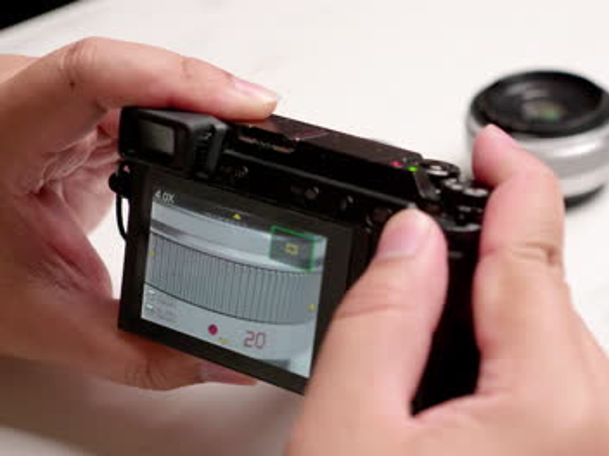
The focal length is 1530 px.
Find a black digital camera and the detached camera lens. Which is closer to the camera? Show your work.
Black digital camera: pixel (277, 239), depth ≈ 45.7 cm
Detached camera lens: pixel (556, 125), depth ≈ 58.9 cm
Comparison: 45.7 < 58.9
Closer to the camera: black digital camera
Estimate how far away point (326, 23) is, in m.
0.745
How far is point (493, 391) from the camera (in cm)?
39.3
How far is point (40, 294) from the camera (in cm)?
50.7
